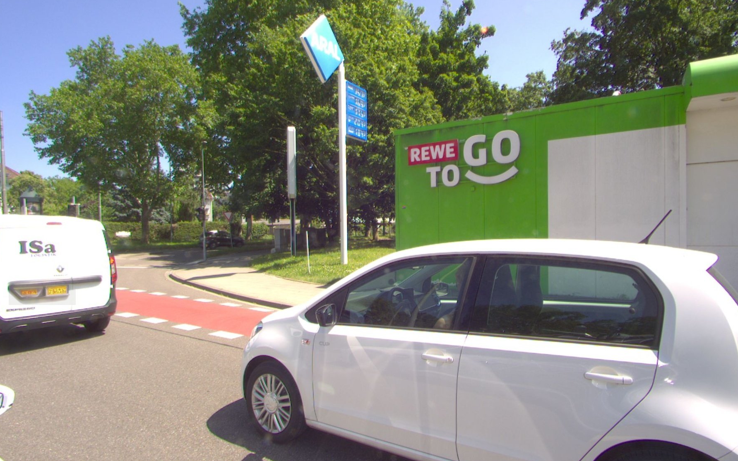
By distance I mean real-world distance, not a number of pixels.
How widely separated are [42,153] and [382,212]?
33.1m

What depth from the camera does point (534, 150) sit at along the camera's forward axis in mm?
8467

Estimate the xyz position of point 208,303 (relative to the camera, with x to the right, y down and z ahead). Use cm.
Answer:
(-357, 157, 910)

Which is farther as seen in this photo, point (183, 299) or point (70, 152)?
point (70, 152)

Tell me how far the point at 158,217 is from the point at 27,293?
58.9m

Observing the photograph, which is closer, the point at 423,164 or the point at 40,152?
the point at 423,164

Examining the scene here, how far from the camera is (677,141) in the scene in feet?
23.6

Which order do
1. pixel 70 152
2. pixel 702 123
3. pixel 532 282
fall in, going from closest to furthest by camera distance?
1. pixel 532 282
2. pixel 702 123
3. pixel 70 152

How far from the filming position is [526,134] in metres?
8.57

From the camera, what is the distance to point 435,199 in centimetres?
973

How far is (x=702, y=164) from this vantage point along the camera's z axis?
716cm

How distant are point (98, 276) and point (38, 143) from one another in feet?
125

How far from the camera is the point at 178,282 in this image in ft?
44.7

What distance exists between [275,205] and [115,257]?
68.5ft

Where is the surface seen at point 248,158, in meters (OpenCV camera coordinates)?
(-6.61, -3.81, 22.43)

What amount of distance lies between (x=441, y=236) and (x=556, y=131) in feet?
10.7

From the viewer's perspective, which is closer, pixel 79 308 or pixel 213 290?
pixel 79 308

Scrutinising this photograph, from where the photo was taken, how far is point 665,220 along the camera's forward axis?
7.26 metres

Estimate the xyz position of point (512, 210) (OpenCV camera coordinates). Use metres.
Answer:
(3.11, -0.43, 8.73)

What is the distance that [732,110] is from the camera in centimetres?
693

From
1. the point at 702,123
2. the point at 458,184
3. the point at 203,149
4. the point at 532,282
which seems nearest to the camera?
the point at 532,282

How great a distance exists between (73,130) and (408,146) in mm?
35216

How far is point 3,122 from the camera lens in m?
32.4
